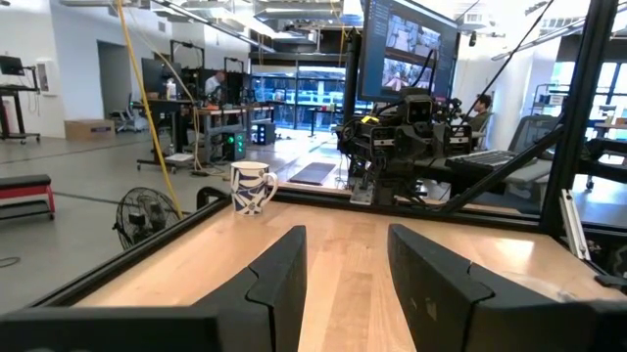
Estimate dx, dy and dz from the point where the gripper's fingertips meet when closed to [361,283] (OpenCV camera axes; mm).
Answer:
(55, 129, 341)

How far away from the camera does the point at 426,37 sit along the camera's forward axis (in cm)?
135.4

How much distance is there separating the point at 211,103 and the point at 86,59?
113.18 inches

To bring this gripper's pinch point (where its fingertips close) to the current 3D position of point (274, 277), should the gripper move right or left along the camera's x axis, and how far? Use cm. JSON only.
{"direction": "left", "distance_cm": 1.9}

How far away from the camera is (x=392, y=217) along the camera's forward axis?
72.2 centimetres

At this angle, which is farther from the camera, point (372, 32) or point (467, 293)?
point (372, 32)

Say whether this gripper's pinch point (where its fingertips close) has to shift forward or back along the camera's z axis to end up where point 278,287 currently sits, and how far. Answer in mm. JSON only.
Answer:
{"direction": "back", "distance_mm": 46}

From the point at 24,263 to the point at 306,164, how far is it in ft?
9.37

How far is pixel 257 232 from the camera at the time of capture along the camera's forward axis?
0.60 meters

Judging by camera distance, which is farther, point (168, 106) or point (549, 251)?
point (168, 106)

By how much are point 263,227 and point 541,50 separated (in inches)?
221.37

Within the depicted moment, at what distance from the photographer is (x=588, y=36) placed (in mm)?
597

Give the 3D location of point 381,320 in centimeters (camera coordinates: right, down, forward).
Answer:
(7.7, 16.7, 37.3)

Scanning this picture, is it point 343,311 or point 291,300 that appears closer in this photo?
point 291,300

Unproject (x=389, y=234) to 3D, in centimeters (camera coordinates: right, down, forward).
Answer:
(2.4, 1.8, 10.3)

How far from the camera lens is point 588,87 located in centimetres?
60.6

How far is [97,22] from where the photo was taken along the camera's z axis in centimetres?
543.0

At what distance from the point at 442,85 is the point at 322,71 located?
13.024ft

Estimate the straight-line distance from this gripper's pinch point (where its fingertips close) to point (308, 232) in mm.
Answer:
514

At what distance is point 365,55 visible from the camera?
3.707 feet

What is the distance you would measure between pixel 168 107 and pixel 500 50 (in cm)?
496.7

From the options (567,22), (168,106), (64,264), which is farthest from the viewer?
(567,22)

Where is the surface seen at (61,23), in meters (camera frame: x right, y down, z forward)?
(-4.103, -2.504, 5.050)

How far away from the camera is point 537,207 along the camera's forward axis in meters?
0.84

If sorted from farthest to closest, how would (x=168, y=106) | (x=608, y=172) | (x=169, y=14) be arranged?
(x=169, y=14) → (x=168, y=106) → (x=608, y=172)

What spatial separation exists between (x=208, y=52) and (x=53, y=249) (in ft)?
13.37

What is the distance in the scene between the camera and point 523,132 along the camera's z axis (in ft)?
6.72
